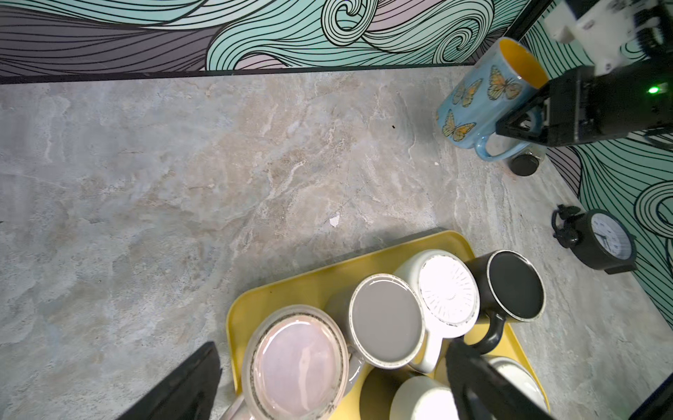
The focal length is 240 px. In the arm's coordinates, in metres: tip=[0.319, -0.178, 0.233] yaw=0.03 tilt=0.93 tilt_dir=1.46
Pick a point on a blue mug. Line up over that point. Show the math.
Blue mug: pixel (508, 75)
Spot straight below the gripper: (303, 346)
Error right in the image ≈ 0.219 m
Error up in the image ≈ 0.264 m
Image right, in the arm's axes = (cos(yaw), sin(yaw)) = (cos(0.03), sin(0.03)) = (1.000, 0.030)
Image up, in the arm's axes = (-sin(yaw), cos(yaw)) = (-0.030, 1.000)
Move = error right × image right + error up × image up = 0.219 × (1.000, 0.030) + 0.264 × (-0.030, 1.000) = (0.211, 0.271) m
Target = tip + move = (0.319, -0.178) + (0.211, 0.271) = (0.530, 0.093) m
Length of the move = √(0.211² + 0.271²) = 0.343 m
Lined up already (within 0.02 m)? 0.343 ≥ 0.02, so no
